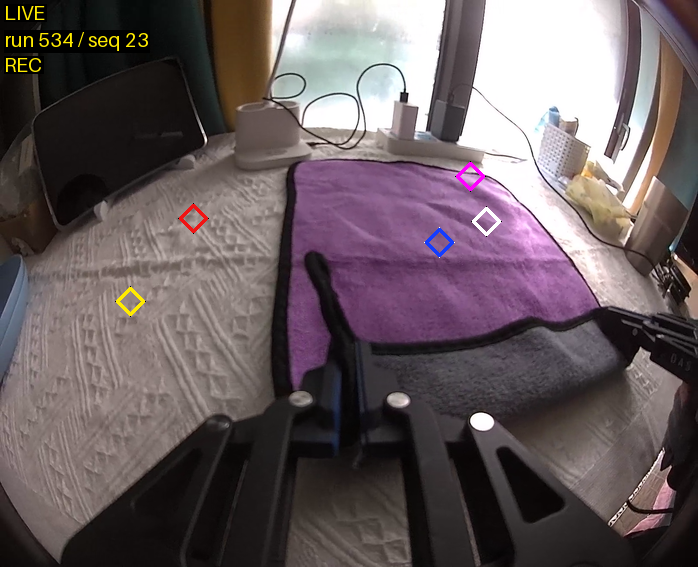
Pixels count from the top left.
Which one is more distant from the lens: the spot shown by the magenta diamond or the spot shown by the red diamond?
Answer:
The spot shown by the magenta diamond sits farther back.
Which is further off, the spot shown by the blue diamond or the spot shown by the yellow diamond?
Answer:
The spot shown by the blue diamond is more distant.
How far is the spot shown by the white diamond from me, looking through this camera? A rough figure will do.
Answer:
Somewhere near 24 cm.
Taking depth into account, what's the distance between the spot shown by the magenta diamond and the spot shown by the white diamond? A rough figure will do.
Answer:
Estimated: 12 cm.
